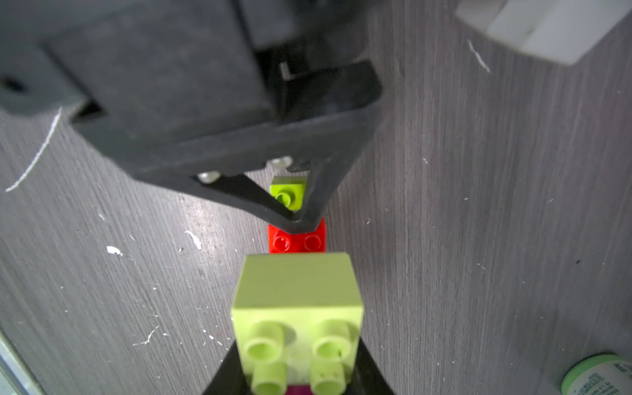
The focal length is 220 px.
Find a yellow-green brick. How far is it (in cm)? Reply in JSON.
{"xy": [297, 311], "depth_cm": 5.3}
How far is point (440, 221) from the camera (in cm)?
16.3
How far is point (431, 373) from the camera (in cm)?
21.0
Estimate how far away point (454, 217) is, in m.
0.162
